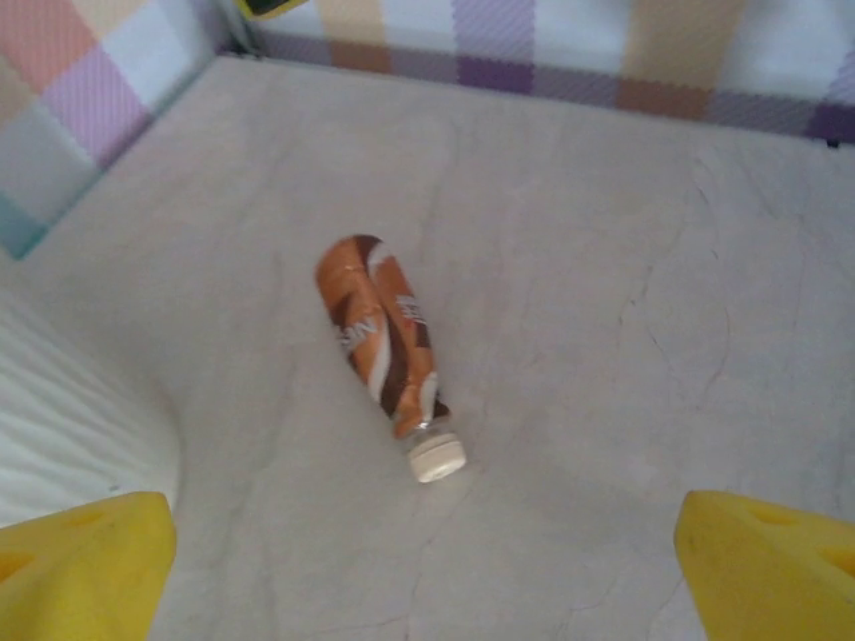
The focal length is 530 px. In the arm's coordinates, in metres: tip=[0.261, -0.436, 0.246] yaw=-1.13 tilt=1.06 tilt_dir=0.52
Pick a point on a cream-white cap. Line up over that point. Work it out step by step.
Cream-white cap: at (437, 457)
Where the gripper would land: (484, 623)
Offset right in the picture ≈ -0.020 m
Offset up in the picture ≈ 0.082 m
Picture right, in the arm's axes = (cos(yaw), sin(yaw)) = (cos(-1.13), sin(-1.13)) = (0.427, -0.904)
Picture up, in the arm's axes = (-sin(yaw), cos(yaw)) = (0.904, 0.427)
Move = offset right · picture right + offset up · picture up = -0.020 · (0.427, -0.904) + 0.082 · (0.904, 0.427) = (0.066, 0.053) m
Target = tip + move = (0.261, -0.436) + (0.066, 0.053) = (0.327, -0.383) m
Length of the move = √(0.066² + 0.053²) = 0.085 m
Lined up already (within 0.02 m)? 0.085 ≥ 0.02, so no
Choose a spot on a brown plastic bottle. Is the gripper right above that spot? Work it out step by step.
Brown plastic bottle: at (366, 293)
Where the gripper would land: (484, 623)
Offset right in the picture ≈ -0.058 m
Offset up in the picture ≈ 0.179 m
Picture right, in the arm's axes = (cos(yaw), sin(yaw)) = (cos(-1.13), sin(-1.13)) = (0.427, -0.904)
Picture up, in the arm's axes = (-sin(yaw), cos(yaw)) = (0.904, 0.427)
Move = offset right · picture right + offset up · picture up = -0.058 · (0.427, -0.904) + 0.179 · (0.904, 0.427) = (0.137, 0.129) m
Target = tip + move = (0.261, -0.436) + (0.137, 0.129) = (0.398, -0.307) m
Length of the move = √(0.137² + 0.129²) = 0.188 m
Lined up (within 0.02 m)? 0.188 ≥ 0.02, so no
